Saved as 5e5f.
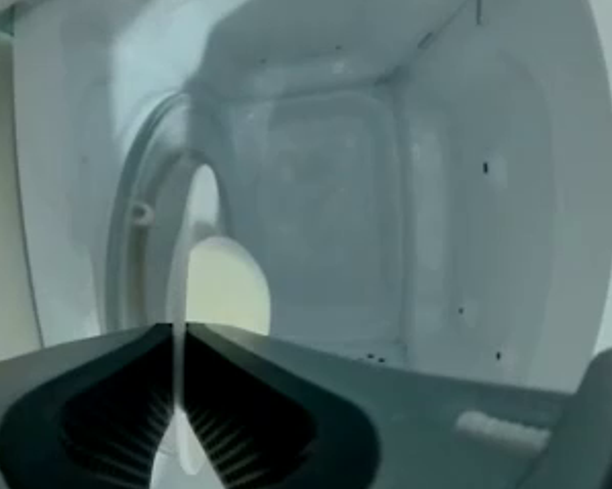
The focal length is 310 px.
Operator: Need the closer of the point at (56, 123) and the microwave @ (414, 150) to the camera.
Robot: the point at (56, 123)
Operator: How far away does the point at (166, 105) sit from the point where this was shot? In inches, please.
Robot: approximately 6.0in
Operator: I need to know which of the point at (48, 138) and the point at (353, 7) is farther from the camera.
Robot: the point at (353, 7)
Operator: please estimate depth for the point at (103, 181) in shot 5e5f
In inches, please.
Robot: approximately 4.0in
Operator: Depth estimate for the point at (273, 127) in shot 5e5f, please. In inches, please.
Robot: approximately 12.6in
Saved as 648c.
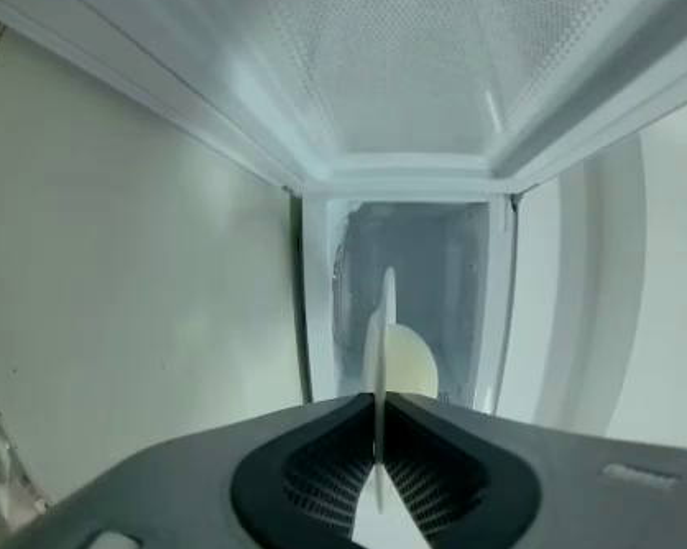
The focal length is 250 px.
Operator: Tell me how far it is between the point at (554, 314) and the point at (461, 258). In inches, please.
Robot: approximately 15.6in
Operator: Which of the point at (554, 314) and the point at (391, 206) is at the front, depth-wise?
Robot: the point at (391, 206)
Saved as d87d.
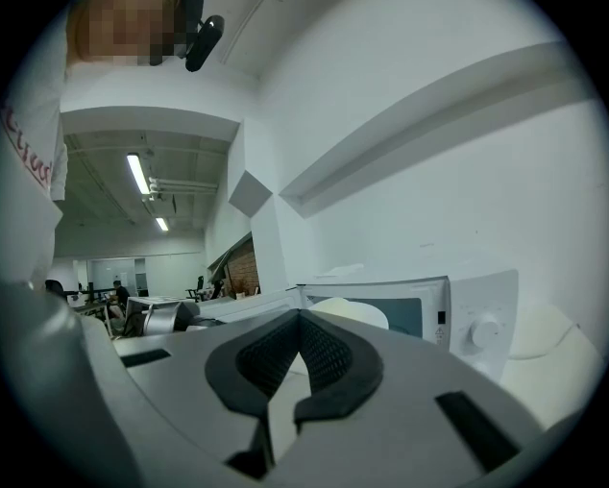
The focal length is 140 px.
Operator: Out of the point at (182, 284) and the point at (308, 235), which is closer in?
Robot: the point at (308, 235)
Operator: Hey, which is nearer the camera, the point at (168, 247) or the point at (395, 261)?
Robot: the point at (395, 261)
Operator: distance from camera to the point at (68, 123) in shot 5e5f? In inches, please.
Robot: approximately 3.2in
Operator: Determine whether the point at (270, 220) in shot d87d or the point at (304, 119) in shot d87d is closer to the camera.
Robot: the point at (304, 119) in shot d87d
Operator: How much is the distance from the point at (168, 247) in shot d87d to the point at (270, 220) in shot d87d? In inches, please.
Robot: approximately 190.3in
